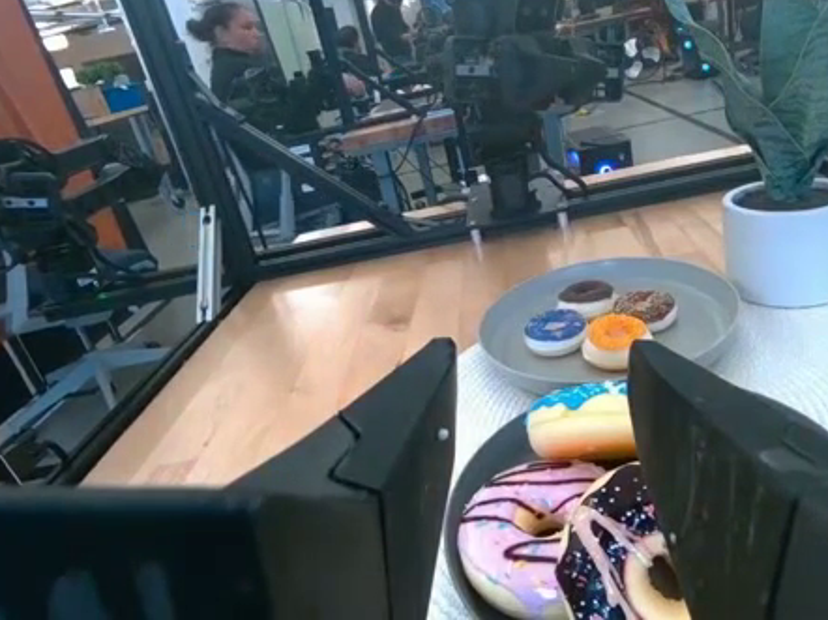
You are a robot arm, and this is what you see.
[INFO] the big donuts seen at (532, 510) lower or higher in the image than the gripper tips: Lower.
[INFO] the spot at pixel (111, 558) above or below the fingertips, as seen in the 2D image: Below.
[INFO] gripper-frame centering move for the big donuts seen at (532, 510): Right 1.2 centimetres, down 13.9 centimetres.
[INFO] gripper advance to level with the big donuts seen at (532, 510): 12.9 centimetres.
